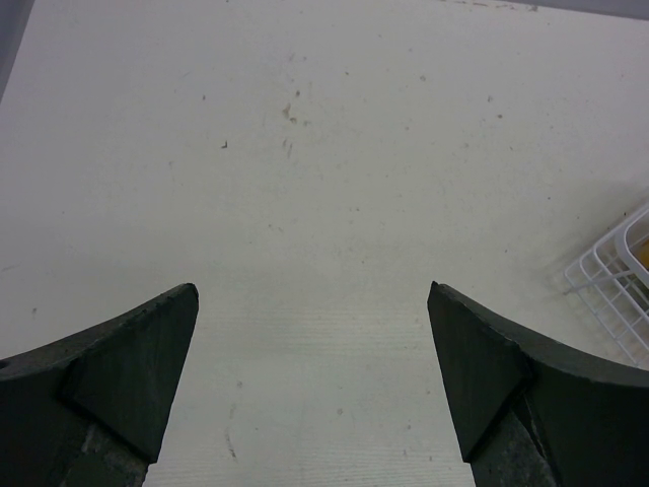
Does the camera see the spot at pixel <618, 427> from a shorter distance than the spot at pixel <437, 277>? Yes.
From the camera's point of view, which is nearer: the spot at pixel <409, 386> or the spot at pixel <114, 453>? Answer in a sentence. Comparing the spot at pixel <409, 386> and the spot at pixel <114, 453>, the smaller distance from the camera belongs to the spot at pixel <114, 453>.
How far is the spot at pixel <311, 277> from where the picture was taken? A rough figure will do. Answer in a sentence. As far as I can tell, the spot at pixel <311, 277> is 15 inches from the camera.
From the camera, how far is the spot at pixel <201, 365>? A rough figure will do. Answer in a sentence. The z-distance from the camera to the spot at pixel <201, 365> is 14 inches.
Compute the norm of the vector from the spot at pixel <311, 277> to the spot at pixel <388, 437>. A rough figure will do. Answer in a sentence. The distance from the spot at pixel <311, 277> to the spot at pixel <388, 437> is 6 inches.
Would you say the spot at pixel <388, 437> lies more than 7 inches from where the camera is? Yes.
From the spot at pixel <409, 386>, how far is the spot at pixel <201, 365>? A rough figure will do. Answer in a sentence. From the spot at pixel <409, 386> to the spot at pixel <201, 365> it is 8 inches.
